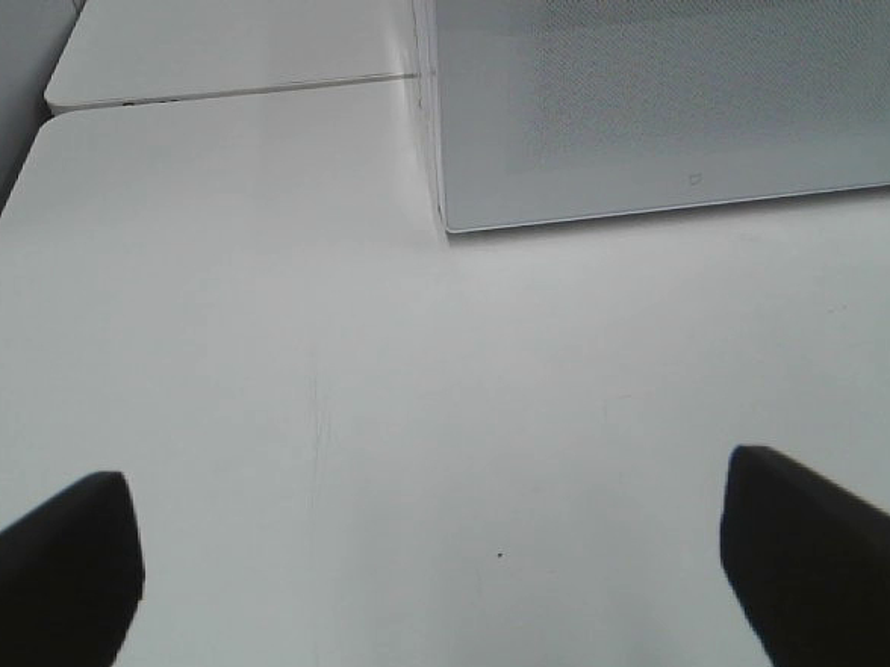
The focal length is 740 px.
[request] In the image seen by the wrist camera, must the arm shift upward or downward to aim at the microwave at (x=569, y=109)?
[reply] Up
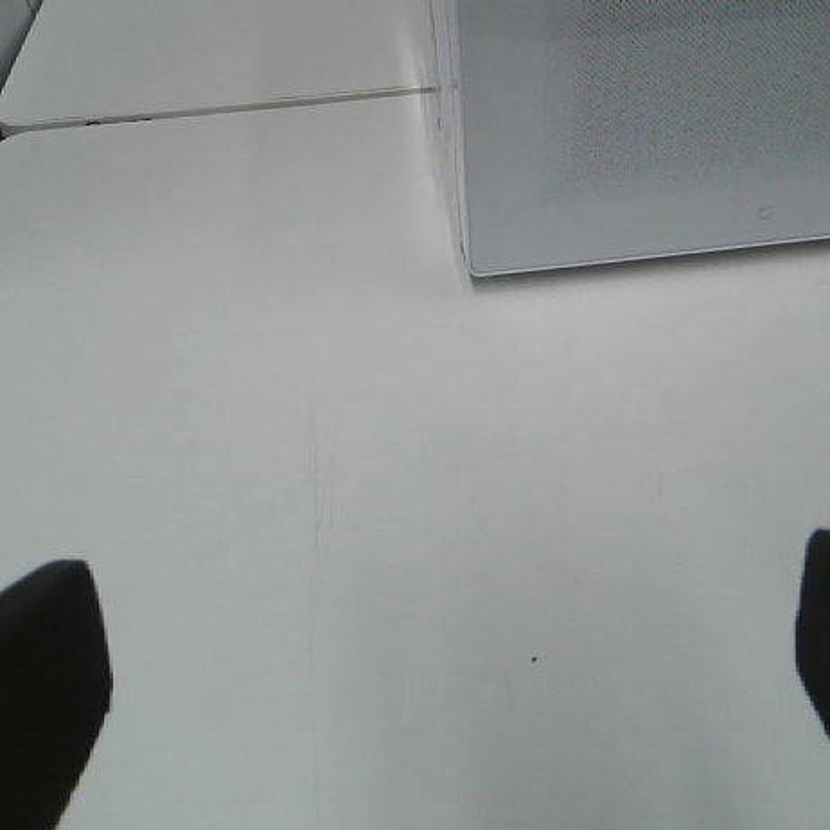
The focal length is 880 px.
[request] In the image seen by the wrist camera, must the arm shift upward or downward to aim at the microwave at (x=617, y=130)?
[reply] Up
